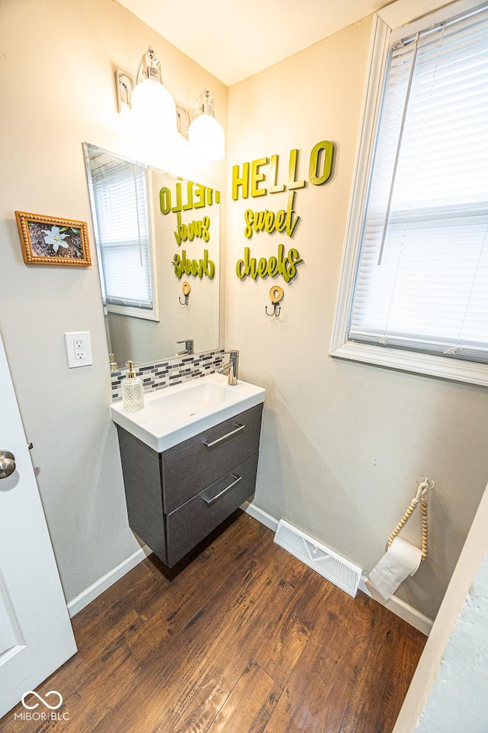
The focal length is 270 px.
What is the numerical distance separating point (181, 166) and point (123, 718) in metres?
2.18

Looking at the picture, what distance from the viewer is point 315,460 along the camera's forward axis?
1.42 m

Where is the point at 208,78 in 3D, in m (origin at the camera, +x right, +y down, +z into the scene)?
(-0.17, -1.34, 1.26)

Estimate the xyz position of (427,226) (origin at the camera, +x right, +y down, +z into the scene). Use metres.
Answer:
(0.67, -0.51, 0.98)

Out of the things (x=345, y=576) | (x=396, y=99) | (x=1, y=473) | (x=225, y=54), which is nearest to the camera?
(x=1, y=473)

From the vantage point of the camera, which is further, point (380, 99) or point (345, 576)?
point (345, 576)

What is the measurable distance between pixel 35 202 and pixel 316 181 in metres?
1.05

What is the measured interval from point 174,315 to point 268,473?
108 centimetres

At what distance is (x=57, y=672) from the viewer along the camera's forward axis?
1.05 m

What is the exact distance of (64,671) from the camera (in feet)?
3.46

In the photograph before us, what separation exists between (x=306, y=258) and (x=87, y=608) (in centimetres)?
193

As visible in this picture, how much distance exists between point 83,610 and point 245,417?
117 cm

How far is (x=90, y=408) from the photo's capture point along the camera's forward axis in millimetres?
1130

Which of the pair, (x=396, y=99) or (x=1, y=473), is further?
(x=396, y=99)

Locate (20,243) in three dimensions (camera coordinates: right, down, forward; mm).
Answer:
(-705, -388, 852)

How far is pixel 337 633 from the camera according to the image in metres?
1.21

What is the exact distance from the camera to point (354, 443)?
1271 mm

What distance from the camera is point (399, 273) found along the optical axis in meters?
1.07

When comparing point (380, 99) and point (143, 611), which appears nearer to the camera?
point (380, 99)

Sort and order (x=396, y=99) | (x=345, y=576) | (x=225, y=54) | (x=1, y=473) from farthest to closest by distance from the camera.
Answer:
(x=345, y=576) > (x=225, y=54) > (x=396, y=99) > (x=1, y=473)

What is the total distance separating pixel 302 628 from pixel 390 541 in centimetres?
56

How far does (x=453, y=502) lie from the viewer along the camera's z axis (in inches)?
41.5

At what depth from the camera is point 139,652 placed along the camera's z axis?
1.12 meters
